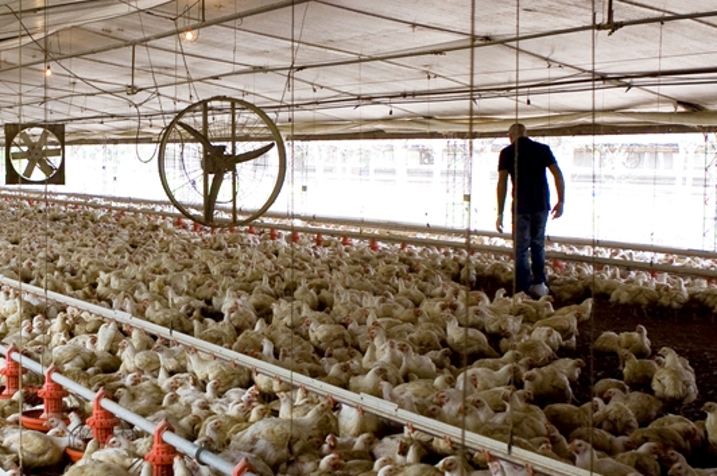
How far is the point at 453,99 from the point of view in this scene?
31.6 ft

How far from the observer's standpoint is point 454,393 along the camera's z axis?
398 centimetres

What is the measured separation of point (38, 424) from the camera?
4.56 m

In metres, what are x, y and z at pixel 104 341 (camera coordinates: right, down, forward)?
(-1.94, 0.79, 5.93)

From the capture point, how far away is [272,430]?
12.1ft

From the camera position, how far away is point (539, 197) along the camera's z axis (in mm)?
6276

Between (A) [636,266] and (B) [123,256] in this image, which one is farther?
(B) [123,256]

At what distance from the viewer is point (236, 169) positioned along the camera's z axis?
4715mm

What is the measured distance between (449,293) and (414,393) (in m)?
2.65

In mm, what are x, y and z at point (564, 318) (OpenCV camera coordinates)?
(1467, 577, 5515)

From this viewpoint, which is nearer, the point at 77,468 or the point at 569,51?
the point at 77,468

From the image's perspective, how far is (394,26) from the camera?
7.17 meters

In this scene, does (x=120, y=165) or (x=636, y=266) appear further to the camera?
(x=120, y=165)

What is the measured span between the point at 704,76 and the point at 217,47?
16.9 ft

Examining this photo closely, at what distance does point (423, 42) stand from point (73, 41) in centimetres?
439

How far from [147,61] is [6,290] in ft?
12.8

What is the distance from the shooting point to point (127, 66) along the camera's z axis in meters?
10.7

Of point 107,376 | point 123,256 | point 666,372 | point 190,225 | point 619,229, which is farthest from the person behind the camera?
point 619,229

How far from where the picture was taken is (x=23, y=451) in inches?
159

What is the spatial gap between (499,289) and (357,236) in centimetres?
287

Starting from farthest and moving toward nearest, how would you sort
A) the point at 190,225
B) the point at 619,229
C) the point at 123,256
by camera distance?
the point at 619,229 > the point at 190,225 > the point at 123,256

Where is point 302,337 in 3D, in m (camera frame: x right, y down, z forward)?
(-0.41, 0.73, 5.68)

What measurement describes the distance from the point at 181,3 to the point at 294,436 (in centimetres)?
484
